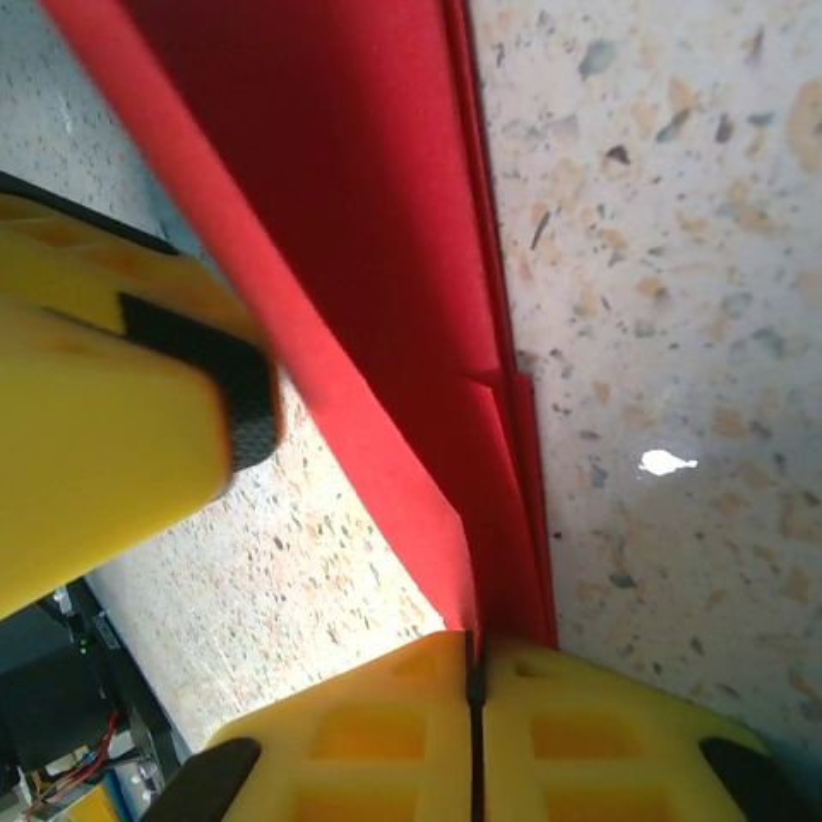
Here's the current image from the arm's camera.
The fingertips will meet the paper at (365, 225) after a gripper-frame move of 0.013 metres left, 0.058 metres up and 0.010 metres forward.
